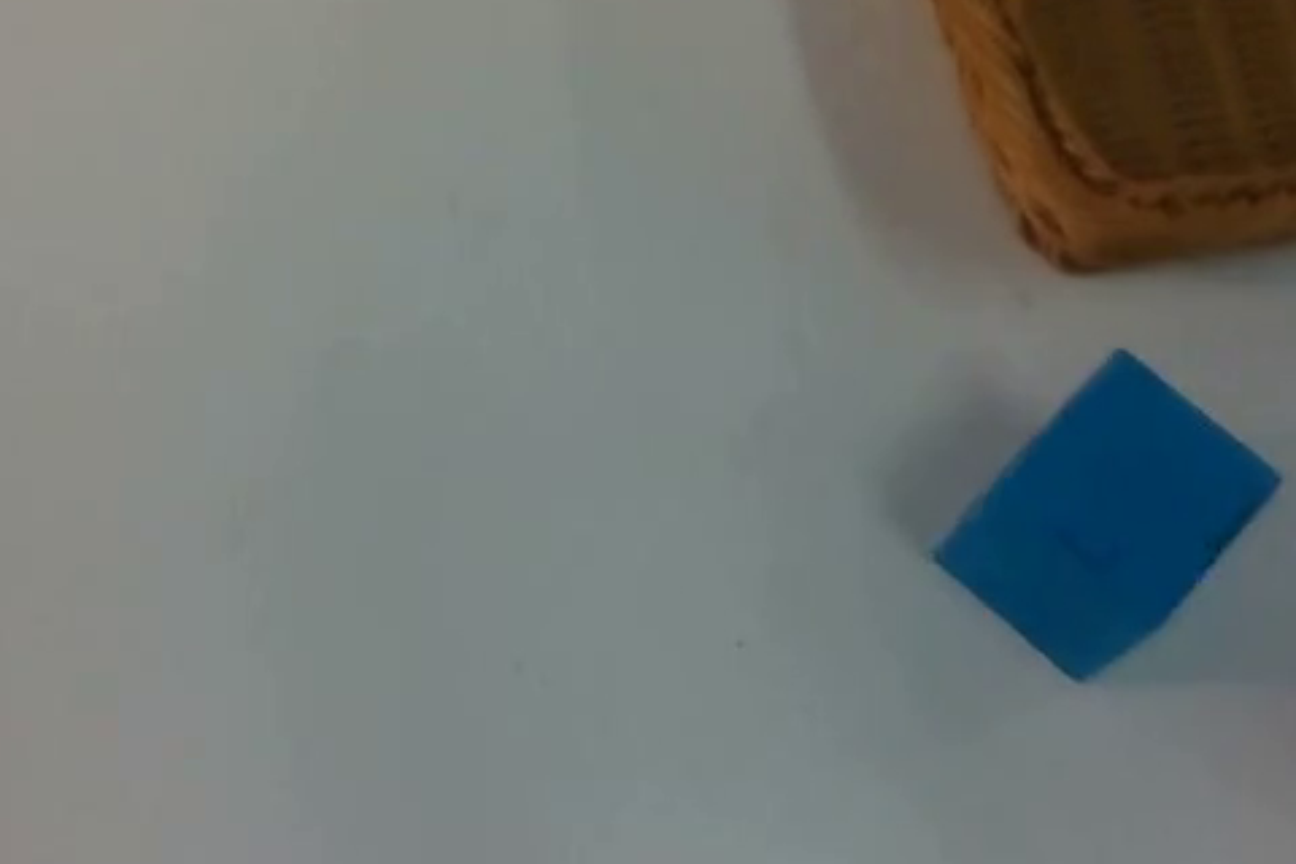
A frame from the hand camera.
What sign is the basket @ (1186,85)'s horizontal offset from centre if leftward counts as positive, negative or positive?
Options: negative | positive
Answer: negative
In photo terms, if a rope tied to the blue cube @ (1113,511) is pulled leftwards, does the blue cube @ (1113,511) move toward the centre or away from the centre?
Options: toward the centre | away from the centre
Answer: toward the centre
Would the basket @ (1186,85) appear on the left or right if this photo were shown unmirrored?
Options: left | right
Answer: right
